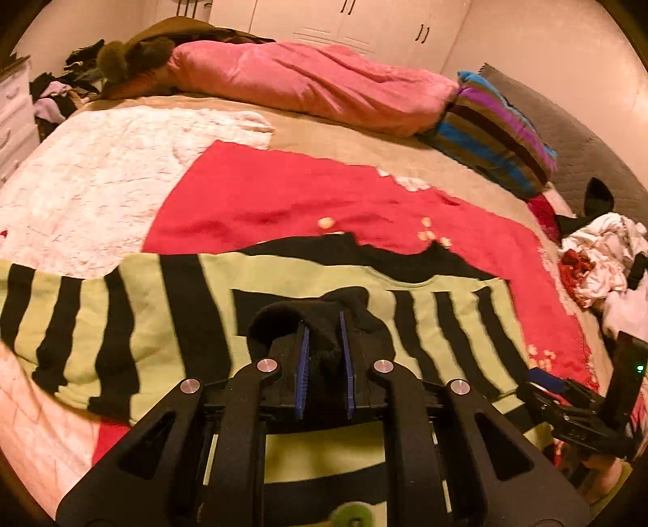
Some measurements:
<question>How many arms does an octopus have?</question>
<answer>An octopus has eight arms.</answer>
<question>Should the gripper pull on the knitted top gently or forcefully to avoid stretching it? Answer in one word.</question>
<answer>Gently</answer>
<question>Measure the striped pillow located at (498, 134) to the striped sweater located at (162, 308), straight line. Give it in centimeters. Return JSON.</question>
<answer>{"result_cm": 100.7}</answer>
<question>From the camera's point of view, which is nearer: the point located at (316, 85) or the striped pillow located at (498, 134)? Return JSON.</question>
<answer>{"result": "point located at (316, 85)"}</answer>
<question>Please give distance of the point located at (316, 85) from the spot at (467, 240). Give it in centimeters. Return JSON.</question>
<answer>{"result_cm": 51.6}</answer>
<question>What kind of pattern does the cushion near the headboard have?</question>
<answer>It has multicoloured stripes.</answer>
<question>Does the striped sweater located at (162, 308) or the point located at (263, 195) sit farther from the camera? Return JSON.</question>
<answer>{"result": "point located at (263, 195)"}</answer>
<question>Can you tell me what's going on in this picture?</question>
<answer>A black gripper is held over a bed strewn with clothes, including a striped top lying on a red garment.</answer>
